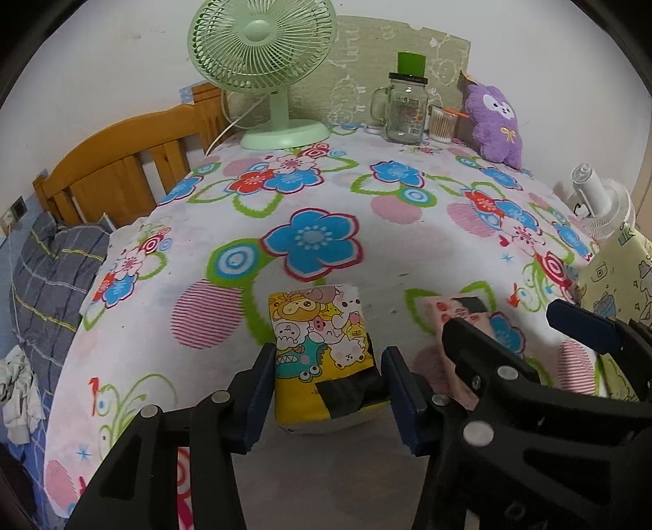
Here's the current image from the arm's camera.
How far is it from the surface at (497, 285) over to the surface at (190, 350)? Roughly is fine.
23 cm
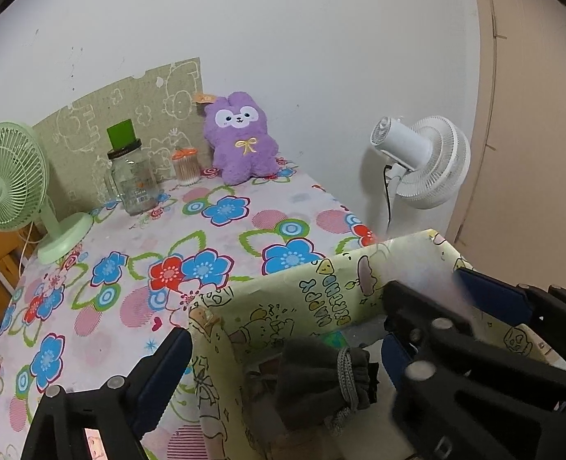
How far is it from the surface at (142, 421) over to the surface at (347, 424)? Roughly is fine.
12 cm
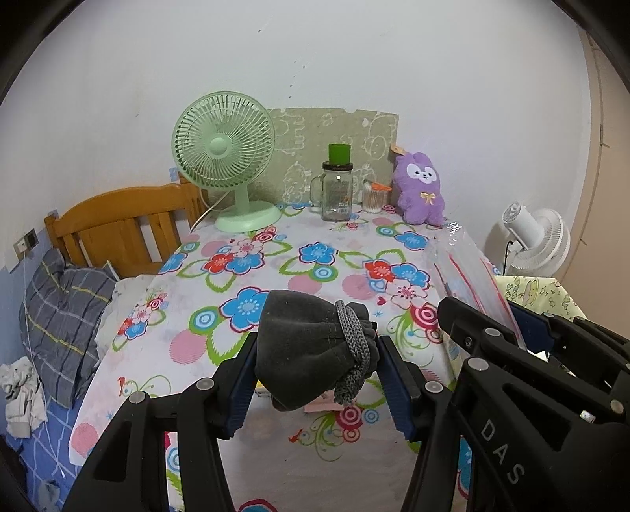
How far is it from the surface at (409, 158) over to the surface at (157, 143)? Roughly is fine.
75 cm
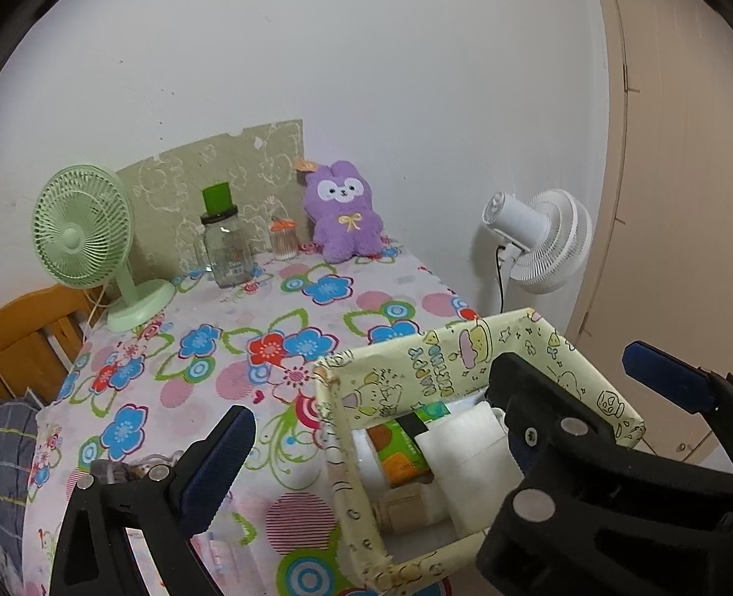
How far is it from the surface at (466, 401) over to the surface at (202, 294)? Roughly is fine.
49 cm
